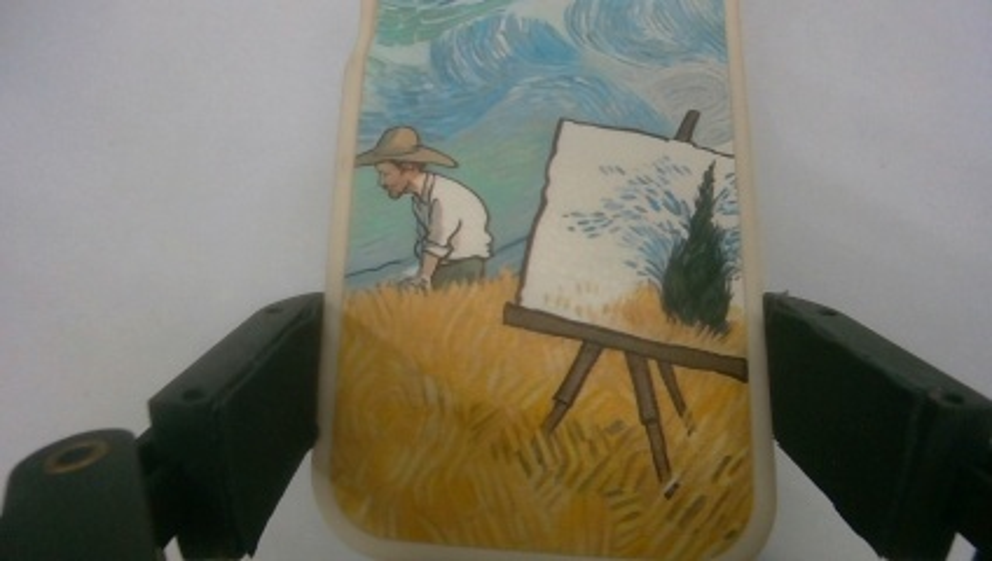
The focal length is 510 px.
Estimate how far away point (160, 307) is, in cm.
14.6
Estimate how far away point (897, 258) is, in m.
0.134
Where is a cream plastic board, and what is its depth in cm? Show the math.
Position in the image: (546, 424)
Edges: (328, 279), (759, 279)
Span in pixels = 759 - 328 = 431 px
Physical span: about 6.9 cm
Depth = focal length * physical span / span in pixels = 510 * 6.9 / 431 = 8.2 cm
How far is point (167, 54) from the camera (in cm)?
17.6
